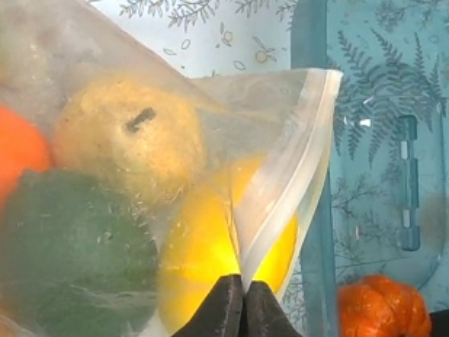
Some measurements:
Prompt: With the least rotation, the arm should get the yellow food at (125, 131) off the edge of the image. Should the camera yaw left or right?
Response: Right.

Prompt: If I push the yellow food at (125, 131) from its left side, will it move away from the centre or toward the centre of the photo?
Response: Toward the centre.

Prompt: In a selfie-style mirrored version of this photo, is the orange pumpkin at (381, 311) on the right side?
Response: No.

